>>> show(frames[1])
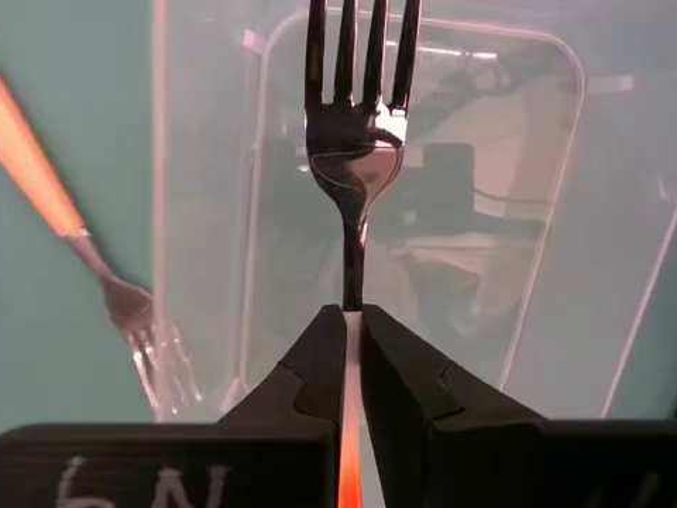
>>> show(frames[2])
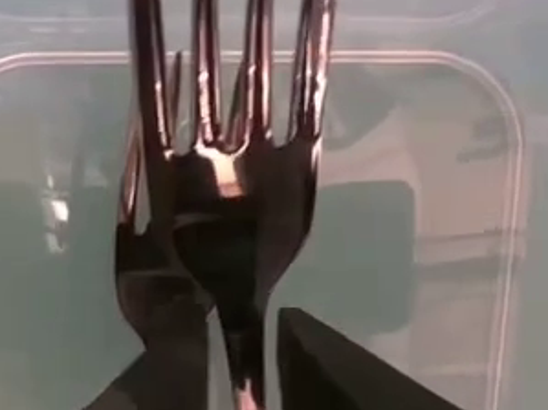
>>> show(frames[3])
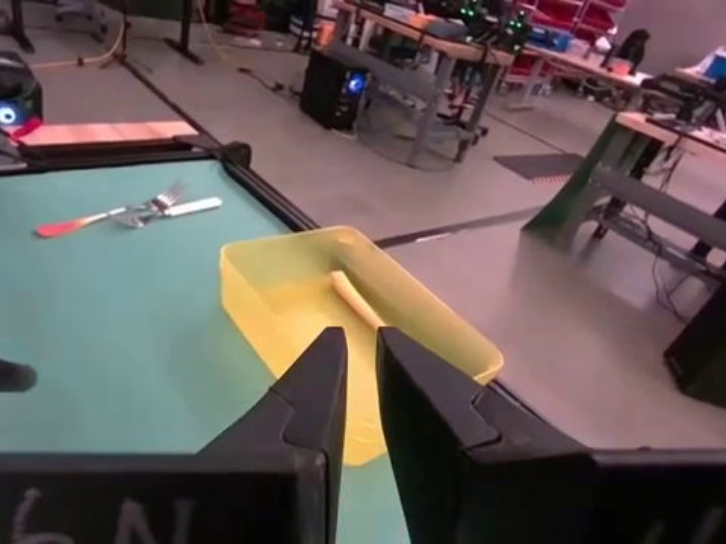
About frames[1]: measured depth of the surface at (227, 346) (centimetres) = 21
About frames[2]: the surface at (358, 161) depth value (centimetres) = 13
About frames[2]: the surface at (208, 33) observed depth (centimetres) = 9
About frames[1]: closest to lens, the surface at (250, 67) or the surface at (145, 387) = surface at (250, 67)
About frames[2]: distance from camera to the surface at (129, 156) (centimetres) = 10
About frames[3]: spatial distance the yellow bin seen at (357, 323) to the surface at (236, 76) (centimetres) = 423
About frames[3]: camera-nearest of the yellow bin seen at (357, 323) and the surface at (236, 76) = yellow bin seen at (357, 323)
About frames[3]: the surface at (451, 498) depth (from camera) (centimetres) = 7
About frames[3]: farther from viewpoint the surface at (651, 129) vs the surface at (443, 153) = surface at (443, 153)
